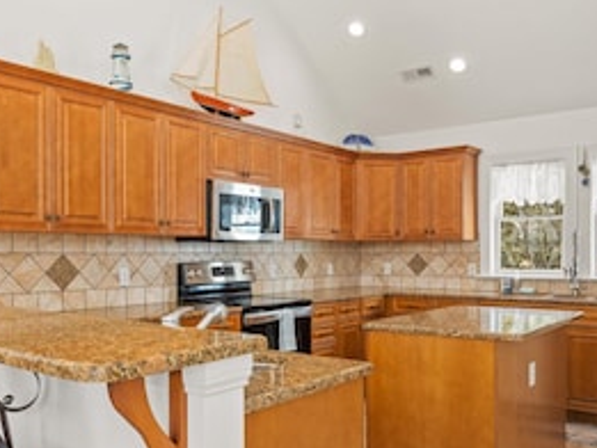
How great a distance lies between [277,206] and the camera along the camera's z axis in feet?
16.1

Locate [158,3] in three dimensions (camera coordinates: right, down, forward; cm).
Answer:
(-103, -158, 443)

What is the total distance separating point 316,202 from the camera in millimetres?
5468

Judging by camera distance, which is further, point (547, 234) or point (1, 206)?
point (547, 234)

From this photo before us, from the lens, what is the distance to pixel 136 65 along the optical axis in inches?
166

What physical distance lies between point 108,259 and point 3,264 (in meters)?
0.75

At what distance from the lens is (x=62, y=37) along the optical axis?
3.76 meters

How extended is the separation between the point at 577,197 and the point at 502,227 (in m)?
0.69

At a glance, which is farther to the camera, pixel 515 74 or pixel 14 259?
pixel 515 74

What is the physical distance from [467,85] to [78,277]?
3749 mm

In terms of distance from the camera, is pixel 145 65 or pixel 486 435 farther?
pixel 145 65

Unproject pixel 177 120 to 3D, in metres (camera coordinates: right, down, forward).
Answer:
(-0.84, -0.69, 4.12)

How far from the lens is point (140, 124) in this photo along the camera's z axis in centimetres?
386

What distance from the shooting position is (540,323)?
121 inches

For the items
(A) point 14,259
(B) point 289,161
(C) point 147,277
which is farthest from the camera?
(B) point 289,161

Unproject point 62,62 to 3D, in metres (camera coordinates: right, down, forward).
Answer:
(-1.48, -0.99, 3.75)

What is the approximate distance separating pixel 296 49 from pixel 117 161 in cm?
264

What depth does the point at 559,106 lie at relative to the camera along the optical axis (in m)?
5.52

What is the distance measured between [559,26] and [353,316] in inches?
112

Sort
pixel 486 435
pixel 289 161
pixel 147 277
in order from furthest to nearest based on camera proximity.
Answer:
pixel 289 161 → pixel 147 277 → pixel 486 435

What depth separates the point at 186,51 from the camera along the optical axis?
4642 millimetres

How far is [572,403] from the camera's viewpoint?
468cm

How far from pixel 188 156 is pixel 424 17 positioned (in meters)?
2.36
